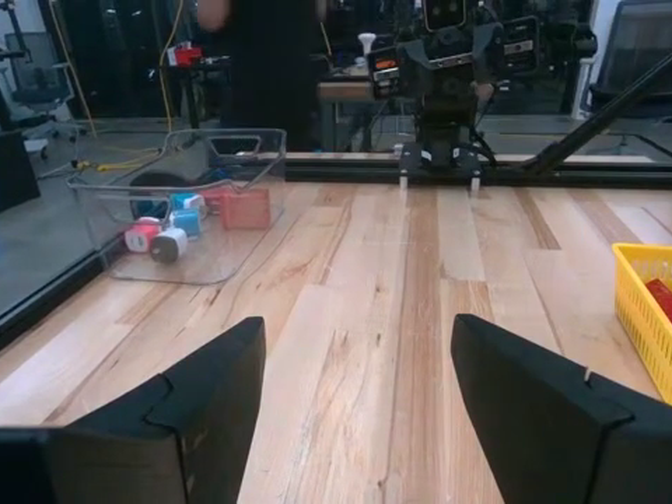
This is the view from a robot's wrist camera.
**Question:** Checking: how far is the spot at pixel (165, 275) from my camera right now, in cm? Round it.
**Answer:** 46 centimetres

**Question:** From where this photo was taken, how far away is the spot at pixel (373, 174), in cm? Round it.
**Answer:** 74 centimetres

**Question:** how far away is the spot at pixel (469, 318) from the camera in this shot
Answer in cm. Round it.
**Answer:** 10 centimetres

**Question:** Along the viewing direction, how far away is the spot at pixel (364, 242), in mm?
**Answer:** 538 millimetres

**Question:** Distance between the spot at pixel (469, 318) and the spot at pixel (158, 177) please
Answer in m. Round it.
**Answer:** 0.60 metres

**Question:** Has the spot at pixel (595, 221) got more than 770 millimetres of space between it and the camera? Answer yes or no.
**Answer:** no

